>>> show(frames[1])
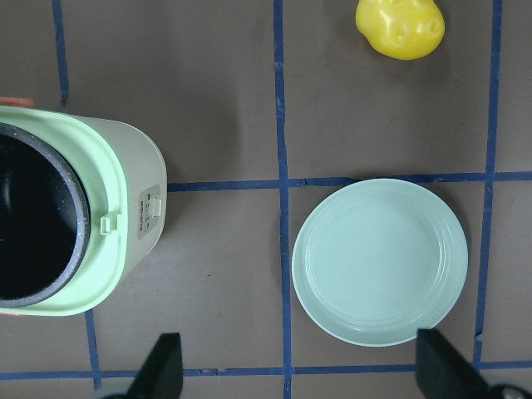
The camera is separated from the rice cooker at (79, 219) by 271 mm.
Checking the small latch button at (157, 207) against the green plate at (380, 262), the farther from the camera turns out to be the green plate.
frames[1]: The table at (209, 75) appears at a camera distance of 430 mm.
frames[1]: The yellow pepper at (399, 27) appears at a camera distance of 376 mm.
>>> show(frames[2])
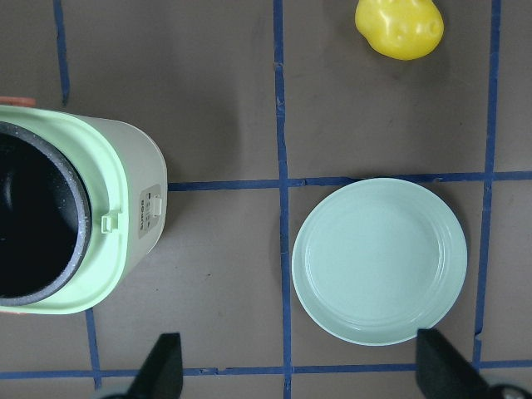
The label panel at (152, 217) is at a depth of 368 mm.
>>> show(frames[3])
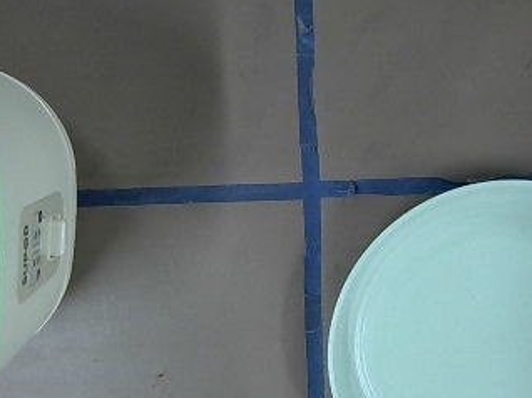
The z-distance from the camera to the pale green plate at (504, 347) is 452 mm.
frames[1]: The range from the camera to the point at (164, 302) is 477 mm.
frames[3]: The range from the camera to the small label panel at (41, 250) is 357 mm.
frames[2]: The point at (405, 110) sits 436 mm from the camera.
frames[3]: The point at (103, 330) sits 467 mm from the camera.
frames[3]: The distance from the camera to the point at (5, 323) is 316 mm.
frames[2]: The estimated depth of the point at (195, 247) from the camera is 467 mm.
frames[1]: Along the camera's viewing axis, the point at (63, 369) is 495 mm out.
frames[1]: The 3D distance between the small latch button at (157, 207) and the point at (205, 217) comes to 83 mm.
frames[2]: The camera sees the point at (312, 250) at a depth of 450 mm.
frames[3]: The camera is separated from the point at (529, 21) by 431 mm.
